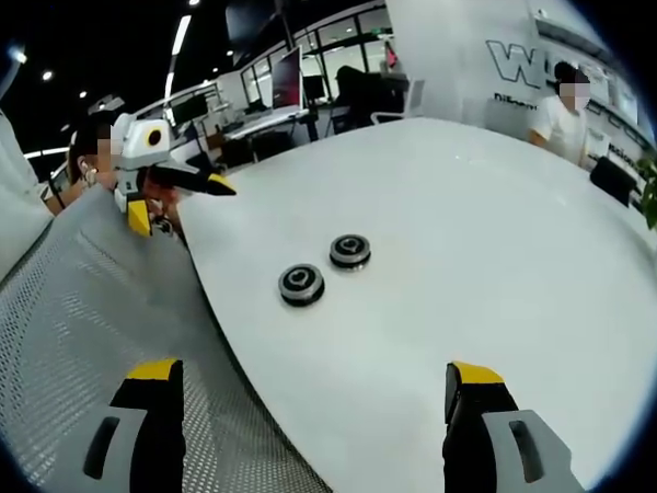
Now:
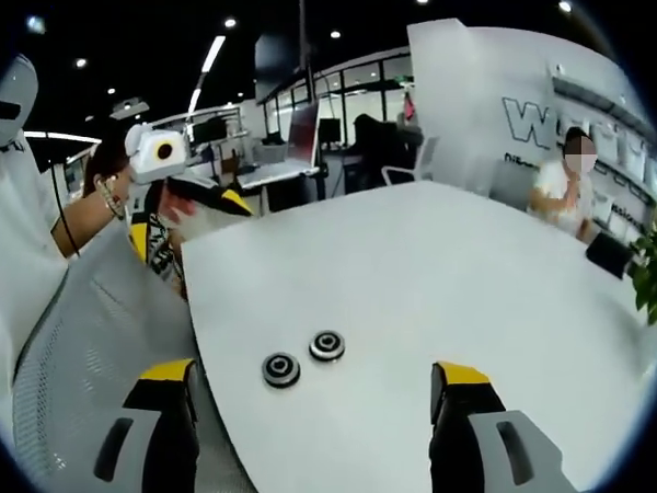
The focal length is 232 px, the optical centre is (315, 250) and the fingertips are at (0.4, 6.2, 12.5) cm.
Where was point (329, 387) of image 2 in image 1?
[355, 301]
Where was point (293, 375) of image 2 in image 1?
[316, 286]
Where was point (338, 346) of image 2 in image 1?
[363, 249]
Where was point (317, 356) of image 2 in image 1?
[339, 263]
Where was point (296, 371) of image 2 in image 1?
[319, 282]
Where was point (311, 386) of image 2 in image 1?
[336, 300]
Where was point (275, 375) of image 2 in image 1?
[294, 288]
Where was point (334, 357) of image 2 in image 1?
[360, 262]
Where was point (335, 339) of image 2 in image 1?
[358, 241]
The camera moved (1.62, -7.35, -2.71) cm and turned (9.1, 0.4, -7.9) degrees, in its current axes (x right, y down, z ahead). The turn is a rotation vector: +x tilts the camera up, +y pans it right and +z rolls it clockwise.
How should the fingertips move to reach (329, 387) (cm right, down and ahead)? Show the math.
In image 1: (355, 301)
Lens distortion: too large to triangulate
Estimated depth: about 22.8 cm
Right of the camera: about 1.5 cm
Down from the camera: about 15.3 cm
Offset = (right, down, depth) - fingertips = (1.5, 15.3, 22.8) - (0.4, 6.2, 12.5) = (1.1, 9.1, 10.3) cm
Would the fingertips close on that exact spot? no
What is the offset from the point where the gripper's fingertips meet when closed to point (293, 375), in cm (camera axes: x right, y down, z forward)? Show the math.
In image 1: (316, 286)
Lens distortion: too large to triangulate
Estimated depth: about 22.7 cm
Right of the camera: about -2.4 cm
Down from the camera: about 13.6 cm
Offset = (right, down, depth) - fingertips = (-2.4, 13.6, 22.7) - (0.4, 6.2, 12.5) = (-2.8, 7.4, 10.2) cm
Would the fingertips close on that exact spot? no
